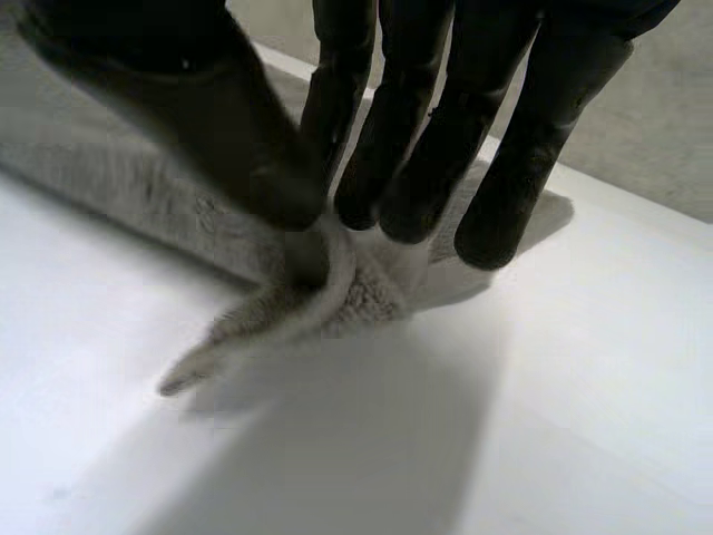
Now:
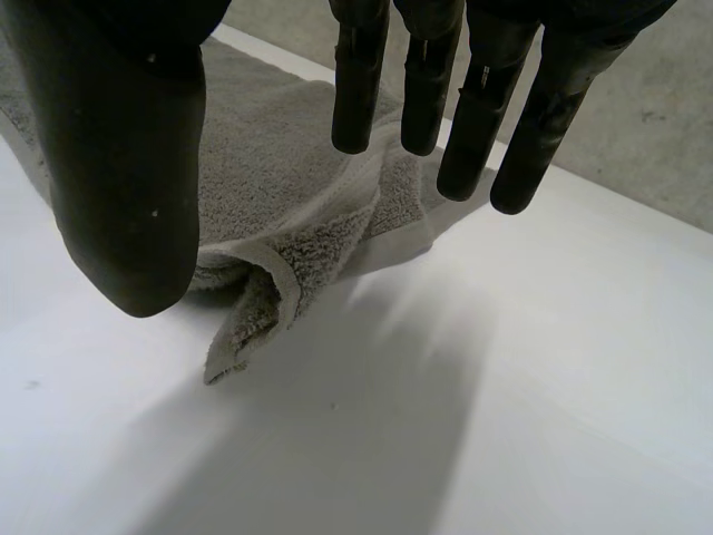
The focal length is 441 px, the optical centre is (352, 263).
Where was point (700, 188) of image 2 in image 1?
out of view
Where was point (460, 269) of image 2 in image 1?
[534, 307]
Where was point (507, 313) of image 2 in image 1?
[592, 361]
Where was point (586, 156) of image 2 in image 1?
[654, 177]
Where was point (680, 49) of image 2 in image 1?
out of view
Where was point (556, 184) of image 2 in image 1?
[623, 208]
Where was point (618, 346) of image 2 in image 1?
out of view
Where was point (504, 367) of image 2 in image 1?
[597, 428]
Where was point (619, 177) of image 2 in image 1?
[693, 200]
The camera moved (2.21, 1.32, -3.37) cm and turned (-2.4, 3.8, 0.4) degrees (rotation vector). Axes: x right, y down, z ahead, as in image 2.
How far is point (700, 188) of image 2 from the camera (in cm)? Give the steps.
In image 1: out of view, so can't triangulate
Depth by eye ≈ 59.3 cm
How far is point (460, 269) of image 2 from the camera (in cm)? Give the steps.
In image 1: (534, 307)
Lens distortion: small
Corrected for the turn = (534, 307) rotated by (2.4, -3.8, -0.4) degrees = (500, 286)
Parallax in x = 500 - 460 = 40 px
Pixels from centre = 500 - 352 = 148 px
Depth = (focal length · move right - pixels from centre · move ahead) / parallax = (441 · 2.21 - 148 · (-3.37)) / 40 = (974.61 - (-498.76)) / 40 = 1473.37 / 40 = 36.8 cm
